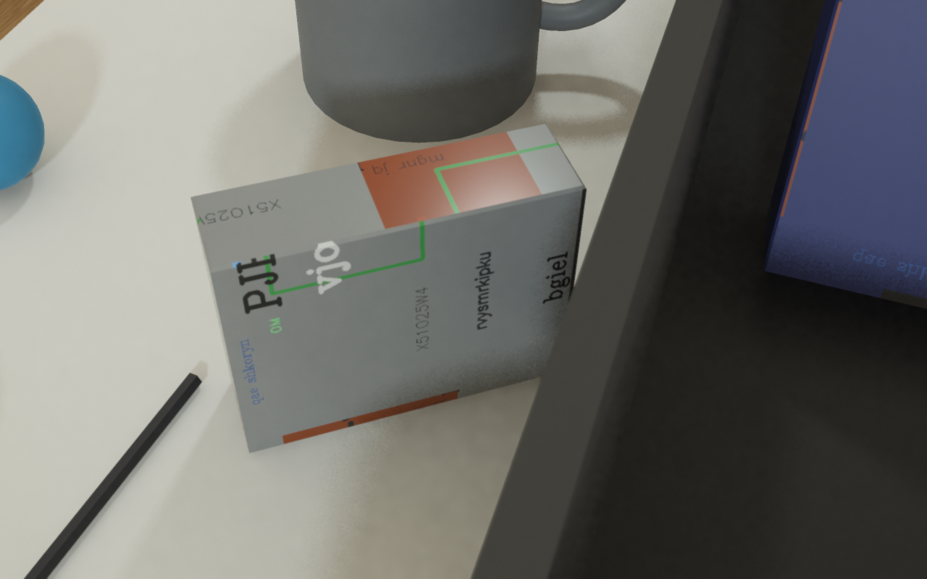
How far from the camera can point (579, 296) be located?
0.602ft

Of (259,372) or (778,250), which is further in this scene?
(778,250)

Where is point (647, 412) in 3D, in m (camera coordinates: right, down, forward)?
(0.052, 0.035, 0.313)

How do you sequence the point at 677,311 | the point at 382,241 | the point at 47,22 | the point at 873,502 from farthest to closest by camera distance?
the point at 47,22
the point at 677,311
the point at 873,502
the point at 382,241

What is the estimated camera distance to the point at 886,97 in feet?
0.949

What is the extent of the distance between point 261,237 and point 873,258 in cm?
16.5

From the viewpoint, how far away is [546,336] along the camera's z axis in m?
0.310

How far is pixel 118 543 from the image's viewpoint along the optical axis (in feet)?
0.936

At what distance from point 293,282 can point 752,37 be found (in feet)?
0.831

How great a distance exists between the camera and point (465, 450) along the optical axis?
1.005 ft

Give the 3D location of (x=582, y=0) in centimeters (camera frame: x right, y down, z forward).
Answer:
(4.4, -10.6, 40.7)

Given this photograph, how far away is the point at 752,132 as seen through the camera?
0.398 metres

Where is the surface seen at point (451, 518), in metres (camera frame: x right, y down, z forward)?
(-0.003, 0.060, 0.292)

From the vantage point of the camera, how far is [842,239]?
304 mm

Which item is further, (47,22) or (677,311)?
(47,22)

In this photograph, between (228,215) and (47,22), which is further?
(47,22)

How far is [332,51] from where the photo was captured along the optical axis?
0.380 metres

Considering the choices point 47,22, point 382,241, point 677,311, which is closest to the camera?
point 382,241

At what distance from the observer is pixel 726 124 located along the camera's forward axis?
0.401 meters

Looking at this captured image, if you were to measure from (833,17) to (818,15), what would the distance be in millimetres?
174

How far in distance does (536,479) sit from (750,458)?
160mm

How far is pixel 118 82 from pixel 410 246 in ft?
0.660

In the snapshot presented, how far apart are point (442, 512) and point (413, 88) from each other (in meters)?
0.154
